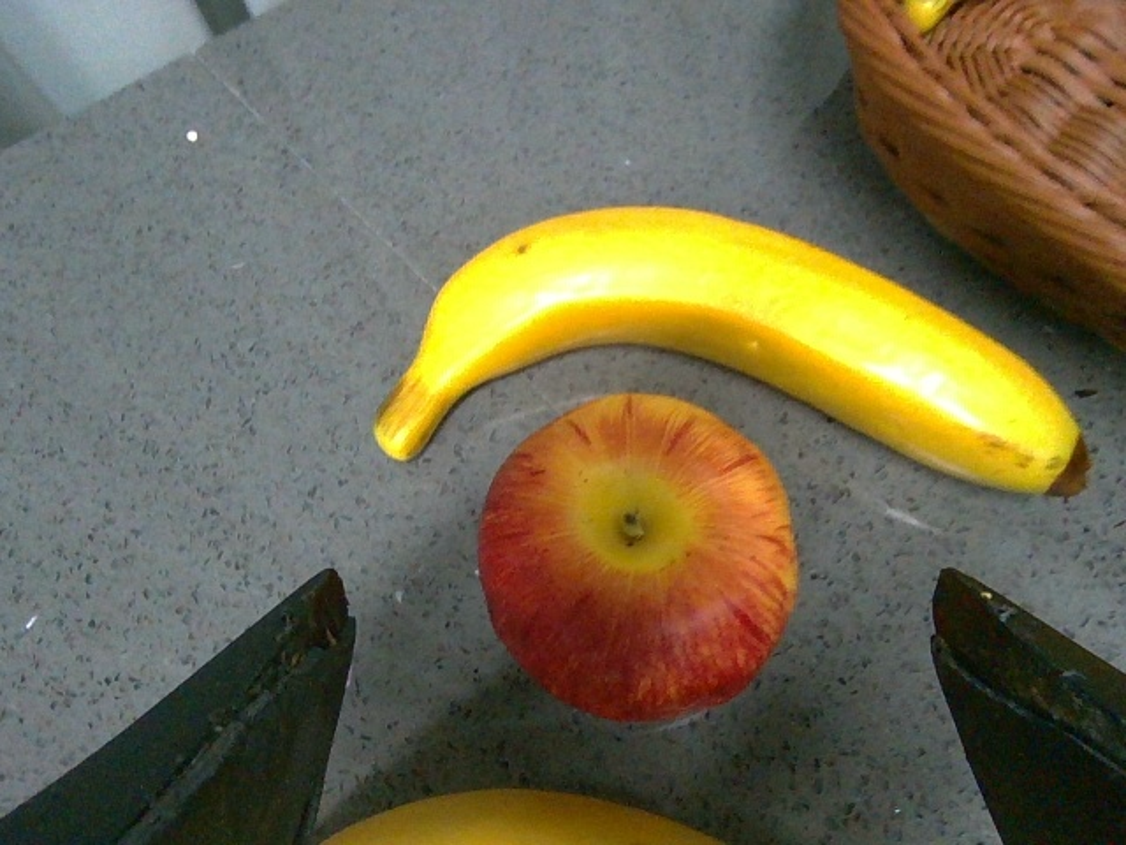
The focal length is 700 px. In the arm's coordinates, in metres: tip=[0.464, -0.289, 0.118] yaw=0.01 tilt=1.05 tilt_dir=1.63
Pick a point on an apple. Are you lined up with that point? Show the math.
Apple: pixel (639, 558)
Where the gripper would land, going straight down: (622, 630)
Offset right in the image ~ 0.003 m
Offset up in the image ~ 0.014 m
Image right, in the arm's axes = (cos(yaw), sin(yaw)) = (cos(0.01), sin(0.01)) = (1.000, 0.010)
Image up, in the arm's axes = (-sin(yaw), cos(yaw)) = (-0.010, 1.000)
Move = offset right * image right + offset up * image up = 0.003 * (1.000, 0.010) + 0.014 * (-0.010, 1.000) = (0.003, 0.014) m
Goal = tip + move = (0.464, -0.289) + (0.003, 0.014) = (0.467, -0.275) m
Distance to move = sqrt(0.003**2 + 0.014**2) = 0.014 m
Lined up (within 0.02 m)? 0.014 < 0.02, so yes
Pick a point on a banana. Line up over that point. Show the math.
Banana: pixel (729, 291)
Where the gripper would land, going straight down: (622, 630)
Offset right in the image ~ 0.033 m
Offset up in the image ~ 0.099 m
Image right, in the arm's axes = (cos(yaw), sin(yaw)) = (cos(0.01), sin(0.01)) = (1.000, 0.010)
Image up, in the arm's axes = (-sin(yaw), cos(yaw)) = (-0.010, 1.000)
Move = offset right * image right + offset up * image up = 0.033 * (1.000, 0.010) + 0.099 * (-0.010, 1.000) = (0.032, 0.099) m
Goal = tip + move = (0.464, -0.289) + (0.032, 0.099) = (0.496, -0.190) m
Distance to move = sqrt(0.032**2 + 0.099**2) = 0.104 m
Lined up before moving (within 0.02 m)? 0.104 >= 0.02, so no
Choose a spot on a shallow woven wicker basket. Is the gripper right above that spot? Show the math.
Shallow woven wicker basket: pixel (994, 127)
Where the gripper would land, going straight down: (622, 630)
Offset right in the image ~ 0.098 m
Offset up in the image ~ 0.124 m
Image right, in the arm's axes = (cos(yaw), sin(yaw)) = (cos(0.01), sin(0.01)) = (1.000, 0.010)
Image up, in the arm's axes = (-sin(yaw), cos(yaw)) = (-0.010, 1.000)
Move = offset right * image right + offset up * image up = 0.098 * (1.000, 0.010) + 0.124 * (-0.010, 1.000) = (0.097, 0.125) m
Goal = tip + move = (0.464, -0.289) + (0.097, 0.125) = (0.561, -0.164) m
Distance to move = sqrt(0.097**2 + 0.125**2) = 0.158 m
Lined up (within 0.02 m)? 0.158 >= 0.02, so no
